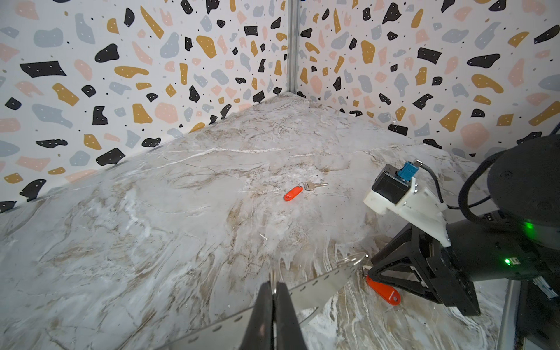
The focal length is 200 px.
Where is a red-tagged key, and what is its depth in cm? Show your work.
Location: (298, 188)
Edges: (284, 200), (301, 186)
Apparent size = sqrt((301 - 284)^2 + (200 - 186)^2) = 22 px
Physical size: about 4.8 cm
Depth = focal length * physical size / apparent size = 200 * 4.8 / 22 = 43.6 cm
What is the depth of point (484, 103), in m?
0.460
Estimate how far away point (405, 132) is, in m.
0.608
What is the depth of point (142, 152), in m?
0.554
